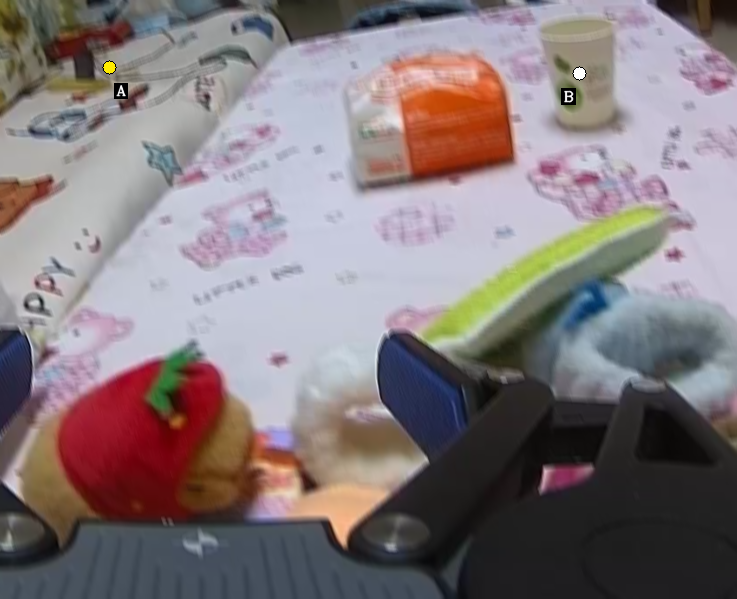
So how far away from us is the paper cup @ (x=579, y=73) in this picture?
455 mm
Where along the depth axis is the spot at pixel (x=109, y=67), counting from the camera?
1438 mm
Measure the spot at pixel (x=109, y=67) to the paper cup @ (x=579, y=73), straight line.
1321 mm
